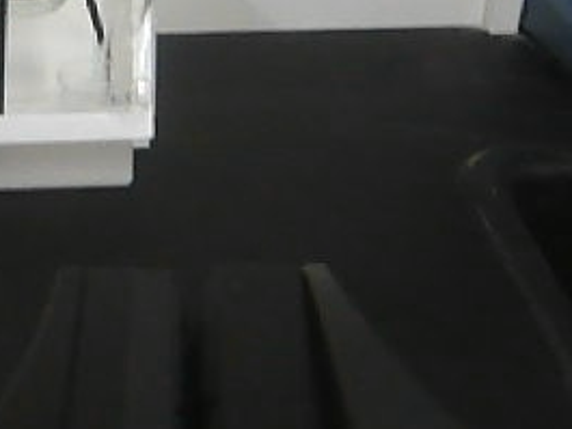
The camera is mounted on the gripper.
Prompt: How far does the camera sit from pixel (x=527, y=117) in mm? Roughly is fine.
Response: 795

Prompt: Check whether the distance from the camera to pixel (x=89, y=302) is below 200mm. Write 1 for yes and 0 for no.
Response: 1

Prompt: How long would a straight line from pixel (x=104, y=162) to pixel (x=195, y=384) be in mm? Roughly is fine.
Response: 580

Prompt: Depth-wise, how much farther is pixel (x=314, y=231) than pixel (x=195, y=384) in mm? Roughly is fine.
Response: 567

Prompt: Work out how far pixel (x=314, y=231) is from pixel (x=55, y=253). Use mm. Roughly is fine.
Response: 158

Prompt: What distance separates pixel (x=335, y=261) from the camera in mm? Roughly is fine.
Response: 646

